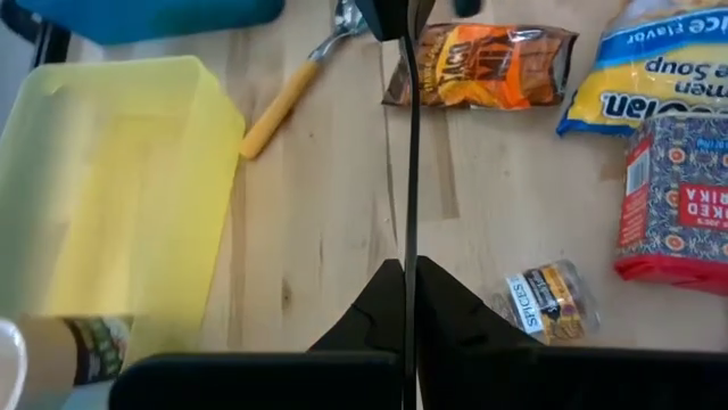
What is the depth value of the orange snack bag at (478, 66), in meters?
Roughly 0.25 m
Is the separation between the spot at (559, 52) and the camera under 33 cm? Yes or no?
Yes
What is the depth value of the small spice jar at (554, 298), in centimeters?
Roughly 18 cm
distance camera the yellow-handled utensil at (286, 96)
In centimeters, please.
Roughly 30 cm
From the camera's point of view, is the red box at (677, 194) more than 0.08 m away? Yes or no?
Yes
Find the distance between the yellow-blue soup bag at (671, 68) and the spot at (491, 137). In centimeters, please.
Roughly 10 cm
